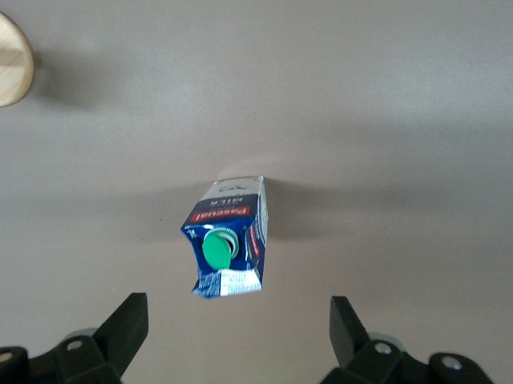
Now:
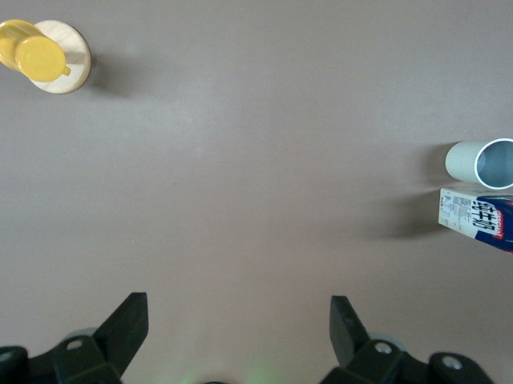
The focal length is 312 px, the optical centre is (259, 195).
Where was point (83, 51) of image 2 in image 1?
[20, 48]
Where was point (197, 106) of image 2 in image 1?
[184, 120]
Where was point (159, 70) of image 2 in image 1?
[129, 72]
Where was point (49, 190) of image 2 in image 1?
[0, 229]
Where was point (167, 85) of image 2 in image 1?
[142, 92]
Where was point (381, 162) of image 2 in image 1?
[426, 186]
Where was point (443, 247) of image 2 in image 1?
[498, 287]
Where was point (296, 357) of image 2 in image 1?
out of view
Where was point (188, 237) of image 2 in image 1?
[182, 282]
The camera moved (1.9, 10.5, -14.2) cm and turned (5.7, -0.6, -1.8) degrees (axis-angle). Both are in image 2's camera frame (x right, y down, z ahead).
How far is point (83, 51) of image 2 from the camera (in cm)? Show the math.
In image 1: (20, 48)
Lens distortion: small
Corrected for the turn = (20, 48) rotated by (-5.7, 0.6, 1.8) degrees = (39, 78)
Shift in x = 39 - 83 = -44 px
Pixels from centre = 39 - 259 = -220 px
Depth = (focal length × move right - pixels from centre × move ahead) / shift = (312 × 1.9 - (-220) × (-14.2)) / (-44) = (592.8 - 3124) / (-44) = -2531.2 / (-44) = 57.5 cm
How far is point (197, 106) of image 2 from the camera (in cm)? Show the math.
In image 1: (184, 120)
Lens distortion: small
Corrected for the turn = (184, 120) rotated by (-5.7, 0.6, 1.8) degrees = (191, 150)
Shift in y = 150 - 106 = 44 px
Pixels from centre = 150 - 195 = -45 px
Depth = (focal length × move down - pixels from centre × move ahead) / shift = (312 × 10.5 - (-45) × (-14.2)) / 44 = (3276 - 639) / 44 = 2637 / 44 = 59.9 cm
